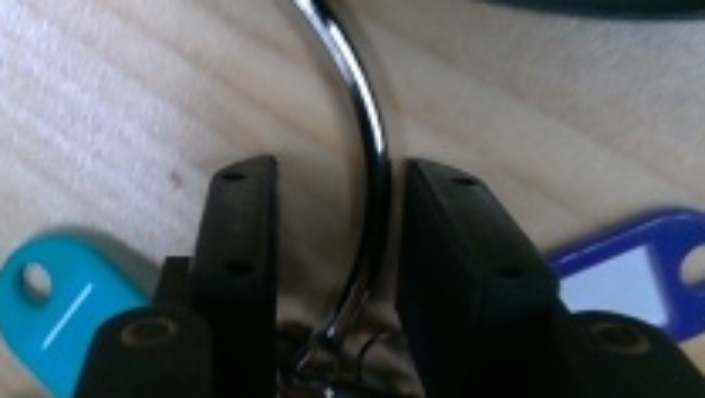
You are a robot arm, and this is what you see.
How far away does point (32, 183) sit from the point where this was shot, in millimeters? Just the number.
103

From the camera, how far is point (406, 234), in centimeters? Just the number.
9.9

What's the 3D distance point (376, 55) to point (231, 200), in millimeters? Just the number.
31

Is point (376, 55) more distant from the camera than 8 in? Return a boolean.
false

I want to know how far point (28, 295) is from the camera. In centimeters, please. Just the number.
10.5

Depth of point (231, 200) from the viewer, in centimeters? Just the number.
8.3

